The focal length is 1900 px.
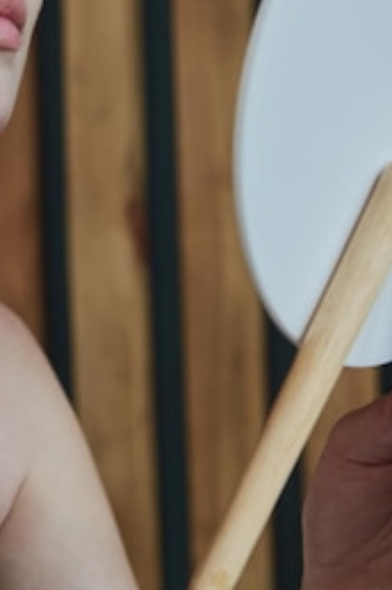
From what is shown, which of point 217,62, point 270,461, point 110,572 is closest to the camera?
point 270,461

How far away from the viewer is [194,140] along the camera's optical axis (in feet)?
6.93

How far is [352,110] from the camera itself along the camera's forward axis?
808 millimetres

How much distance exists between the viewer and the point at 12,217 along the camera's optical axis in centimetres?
224

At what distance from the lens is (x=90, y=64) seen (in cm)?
216

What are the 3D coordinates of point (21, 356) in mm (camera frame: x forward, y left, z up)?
(1338, 123, -43)

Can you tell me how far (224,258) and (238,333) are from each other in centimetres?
8

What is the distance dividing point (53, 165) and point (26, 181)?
0.09 metres

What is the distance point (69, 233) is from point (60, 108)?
187 mm

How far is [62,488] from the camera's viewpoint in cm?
128

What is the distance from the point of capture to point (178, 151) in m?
2.13

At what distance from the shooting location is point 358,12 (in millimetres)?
794

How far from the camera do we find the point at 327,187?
81cm

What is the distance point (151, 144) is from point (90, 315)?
23 centimetres

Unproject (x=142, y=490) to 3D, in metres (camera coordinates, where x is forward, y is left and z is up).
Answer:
(2.16, 0.06, -0.22)

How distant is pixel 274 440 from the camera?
762 mm

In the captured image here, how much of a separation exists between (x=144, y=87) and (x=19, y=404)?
3.10 feet

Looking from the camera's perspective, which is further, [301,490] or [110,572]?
[301,490]

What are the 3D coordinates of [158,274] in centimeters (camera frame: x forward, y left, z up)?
(224, 4, 2)

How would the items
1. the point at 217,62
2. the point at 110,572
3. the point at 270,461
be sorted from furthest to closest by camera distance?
1. the point at 217,62
2. the point at 110,572
3. the point at 270,461

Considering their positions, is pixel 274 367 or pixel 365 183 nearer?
pixel 365 183

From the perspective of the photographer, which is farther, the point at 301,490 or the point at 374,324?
the point at 301,490

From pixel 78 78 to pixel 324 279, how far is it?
1.38m
